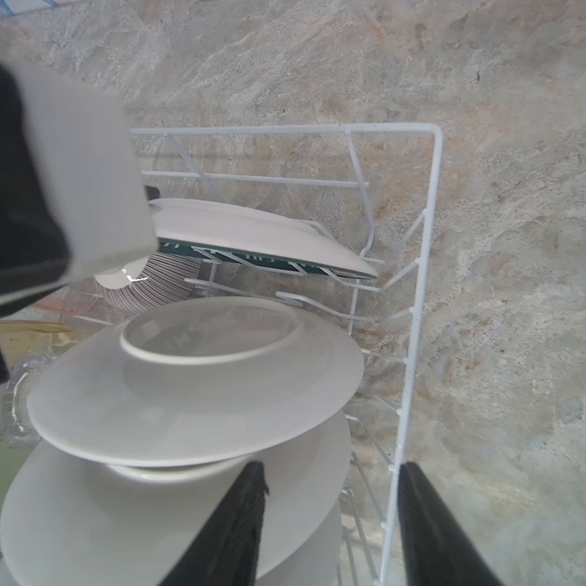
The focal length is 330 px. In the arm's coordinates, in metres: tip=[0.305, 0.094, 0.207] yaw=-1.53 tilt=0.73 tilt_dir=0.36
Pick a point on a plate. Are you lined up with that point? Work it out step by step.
Plate: at (93, 526)
Where the gripper would land if it went straight down: (390, 407)
Gap right in the image ≈ -0.126 m
Gap up in the image ≈ -0.038 m
Image right, in the arm's axes = (cos(yaw), sin(yaw)) = (cos(-1.53), sin(-1.53)) = (0.041, -0.999)
Image up, in the arm's axes = (-sin(yaw), cos(yaw)) = (0.999, 0.041)
Move = gap right × image right + gap up × image up = -0.126 × (0.041, -0.999) + (-0.038) × (0.999, 0.041) = (-0.043, 0.124) m
New position = tip + move = (0.305, 0.094) + (-0.043, 0.124) = (0.262, 0.218) m
Length of the move = √((-0.043)² + 0.124²) = 0.131 m
Lined up (within 0.02 m)? 0.131 ≥ 0.02, so no
